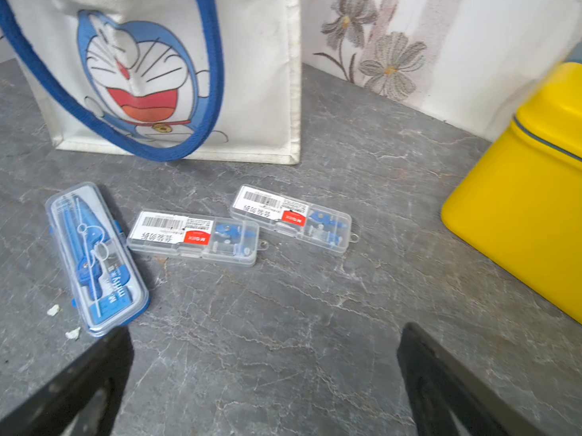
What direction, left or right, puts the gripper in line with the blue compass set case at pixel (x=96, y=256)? For the blue compass set case at pixel (x=96, y=256), it's left.
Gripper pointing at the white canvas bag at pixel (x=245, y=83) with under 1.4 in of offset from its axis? No.
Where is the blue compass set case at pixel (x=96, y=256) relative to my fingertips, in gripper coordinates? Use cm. Measured from the fingertips in the end effector's frame, the blue compass set case at pixel (x=96, y=256) lies 15.5 cm to the left, 7.5 cm down and 13.5 cm forward.
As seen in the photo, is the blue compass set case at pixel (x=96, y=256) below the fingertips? No.
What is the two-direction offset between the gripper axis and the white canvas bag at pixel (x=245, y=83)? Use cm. The in-plane displacement from the gripper axis to the white canvas bag at pixel (x=245, y=83) amounts to 1.7 cm to the left and 5.9 cm up.
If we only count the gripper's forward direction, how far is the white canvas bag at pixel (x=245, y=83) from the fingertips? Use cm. 21.5 cm or so.
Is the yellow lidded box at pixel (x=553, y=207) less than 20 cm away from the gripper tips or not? No.
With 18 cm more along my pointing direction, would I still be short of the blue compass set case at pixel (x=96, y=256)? No.
